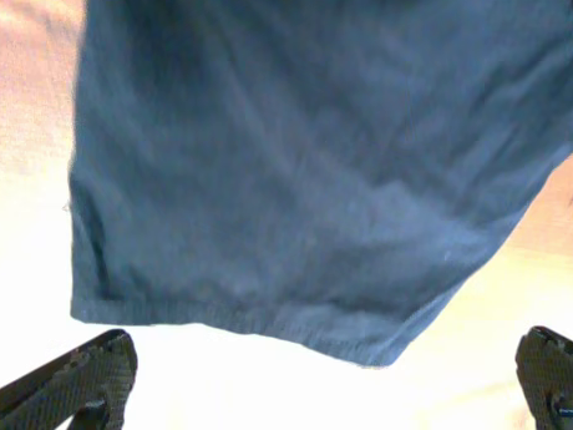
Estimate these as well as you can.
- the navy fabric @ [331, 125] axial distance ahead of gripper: 14.4 cm
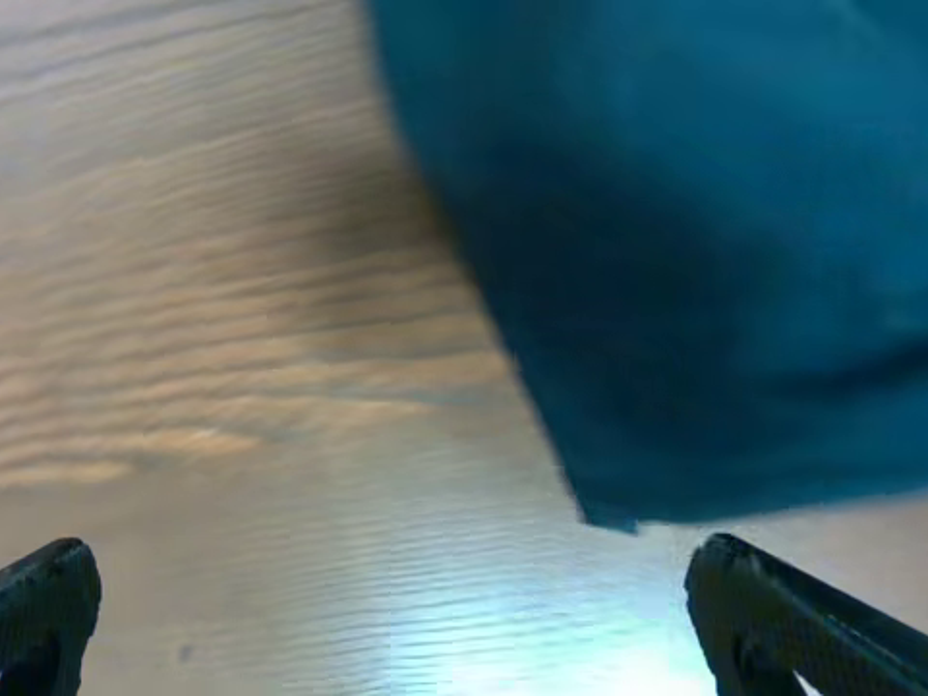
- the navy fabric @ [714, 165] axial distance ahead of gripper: 18.6 cm
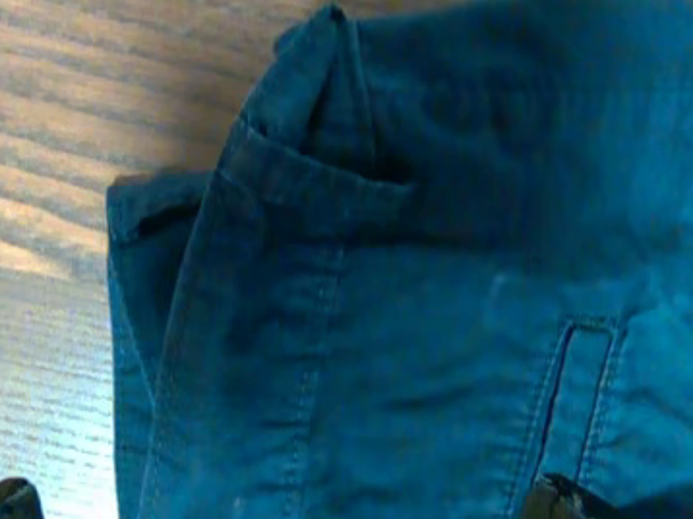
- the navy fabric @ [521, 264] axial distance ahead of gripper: 7.9 cm
